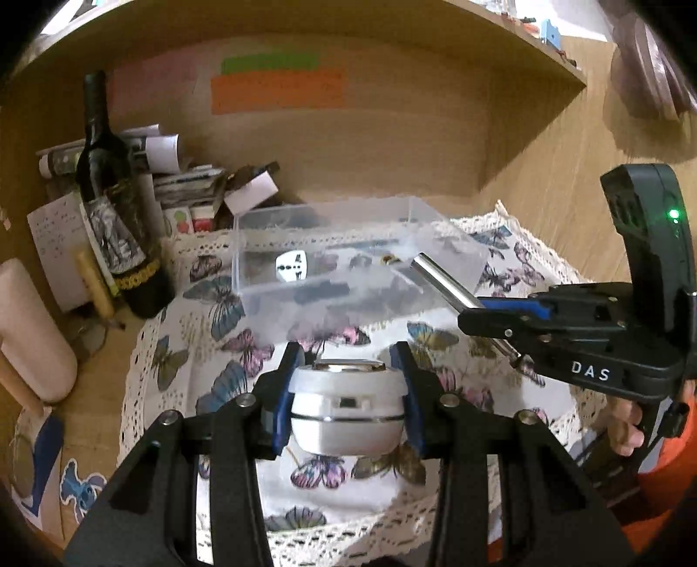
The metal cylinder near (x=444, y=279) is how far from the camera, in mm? Roughly 177 mm
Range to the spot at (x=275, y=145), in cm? Roughly 36.8 cm
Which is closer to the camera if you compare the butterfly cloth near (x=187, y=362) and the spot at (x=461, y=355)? The butterfly cloth near (x=187, y=362)
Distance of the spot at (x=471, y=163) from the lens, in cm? Roughly 48.1 cm
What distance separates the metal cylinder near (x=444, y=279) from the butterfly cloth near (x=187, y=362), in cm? Roughly 23.3 cm
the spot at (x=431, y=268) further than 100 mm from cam Yes
